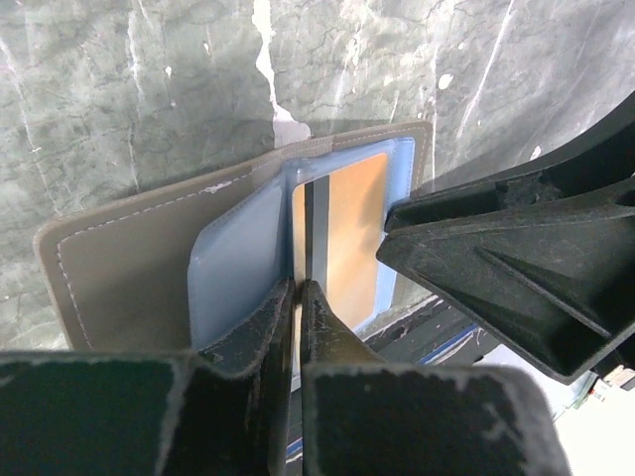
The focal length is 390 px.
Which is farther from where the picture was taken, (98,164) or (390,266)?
(390,266)

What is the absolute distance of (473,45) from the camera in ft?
0.561

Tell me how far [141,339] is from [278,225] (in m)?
0.067

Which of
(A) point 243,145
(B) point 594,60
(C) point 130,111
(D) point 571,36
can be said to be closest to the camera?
(C) point 130,111

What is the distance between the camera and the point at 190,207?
128 mm

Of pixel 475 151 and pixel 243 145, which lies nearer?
pixel 243 145

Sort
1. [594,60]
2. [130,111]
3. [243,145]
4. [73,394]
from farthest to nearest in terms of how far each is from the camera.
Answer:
[594,60]
[243,145]
[130,111]
[73,394]

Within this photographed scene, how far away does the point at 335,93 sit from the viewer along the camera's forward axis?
0.477 feet

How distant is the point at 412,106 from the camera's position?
0.169 meters

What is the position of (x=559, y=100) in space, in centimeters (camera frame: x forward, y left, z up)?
(22.8, -14.4, 8.3)

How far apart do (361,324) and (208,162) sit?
4.53 inches

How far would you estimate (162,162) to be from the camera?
12.3 cm

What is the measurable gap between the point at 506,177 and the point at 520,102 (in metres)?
0.072

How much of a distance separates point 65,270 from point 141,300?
25mm

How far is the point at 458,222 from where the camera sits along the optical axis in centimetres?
13.7

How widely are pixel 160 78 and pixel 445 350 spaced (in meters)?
0.265

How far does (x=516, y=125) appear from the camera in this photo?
21.7cm

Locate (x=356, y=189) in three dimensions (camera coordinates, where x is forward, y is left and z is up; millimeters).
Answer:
(152, -16, 20)

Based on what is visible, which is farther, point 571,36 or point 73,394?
point 571,36

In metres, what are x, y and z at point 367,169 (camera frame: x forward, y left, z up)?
(0.153, -0.020, 0.028)

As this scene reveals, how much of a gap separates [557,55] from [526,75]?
0.024 m

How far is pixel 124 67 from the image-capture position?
0.348ft

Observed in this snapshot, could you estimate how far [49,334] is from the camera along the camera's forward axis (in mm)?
129
